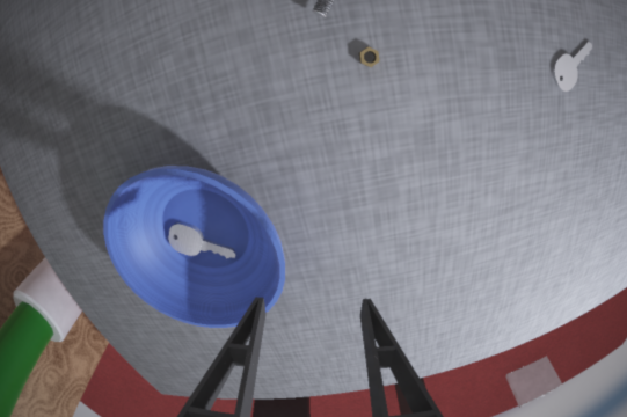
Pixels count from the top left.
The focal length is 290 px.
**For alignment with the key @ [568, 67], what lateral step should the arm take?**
Right: 6.8 inches.

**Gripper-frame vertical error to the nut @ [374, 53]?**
Up: 4.2 inches.

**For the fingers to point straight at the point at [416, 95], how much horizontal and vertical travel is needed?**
Right: 2.2 inches / up: 3.3 inches.

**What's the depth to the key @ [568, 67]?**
About 5.2 inches.

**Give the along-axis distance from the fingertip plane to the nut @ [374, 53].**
About 2.5 inches.

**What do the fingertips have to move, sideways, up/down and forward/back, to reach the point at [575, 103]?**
Right: 7.5 inches / up: 3.8 inches / forward: 2.8 inches.

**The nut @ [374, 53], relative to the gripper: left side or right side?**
Right.

